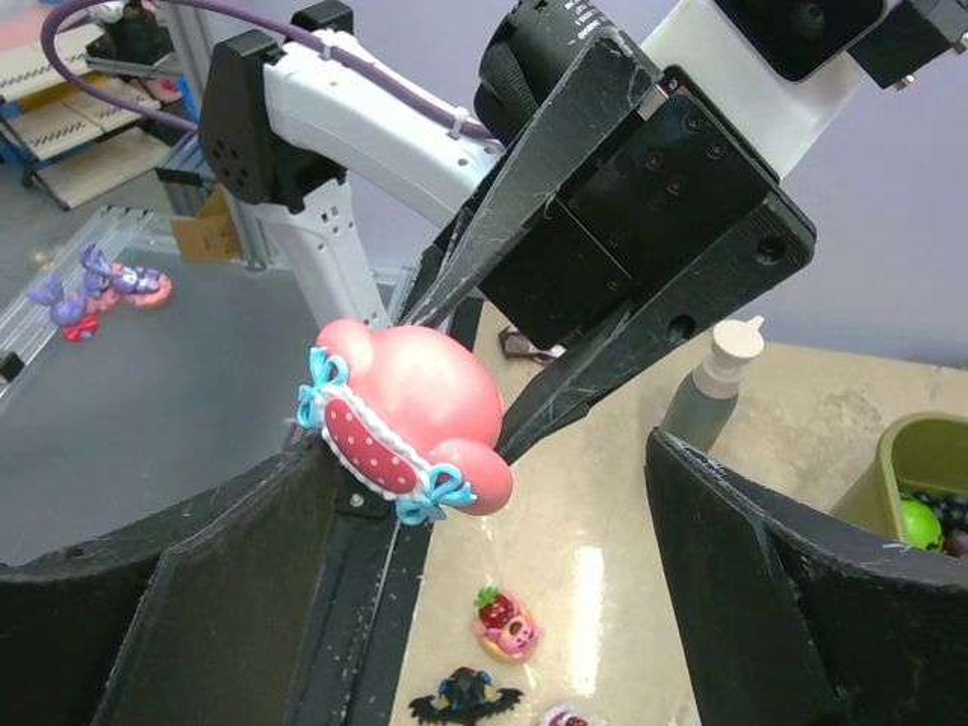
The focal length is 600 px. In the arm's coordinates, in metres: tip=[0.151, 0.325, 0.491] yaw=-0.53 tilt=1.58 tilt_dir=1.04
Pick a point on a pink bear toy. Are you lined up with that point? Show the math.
Pink bear toy: at (401, 401)
Spot straight below the gripper: (490, 443)
Gap right in the image ≈ -0.020 m
Gap up in the image ≈ -0.009 m (as if seen from straight overhead; perspective puts the point's pixel above the landing spot)
Image right, in the arm's axes = (cos(yaw), sin(yaw)) = (cos(-0.53), sin(-0.53)) = (0.863, -0.506)
Image up, in the arm's axes = (-sin(yaw), cos(yaw)) = (0.506, 0.863)
Move = gap right × image right + gap up × image up = -0.020 × (0.863, -0.506) + (-0.009) × (0.506, 0.863) = (-0.022, 0.002) m
Goal = tip + move = (0.151, 0.325) + (-0.022, 0.002) = (0.129, 0.327) m
Length of the move = √((-0.022)² + 0.002²) = 0.022 m
Lined up (within 0.02 m)? 0.022 ≥ 0.02, so no
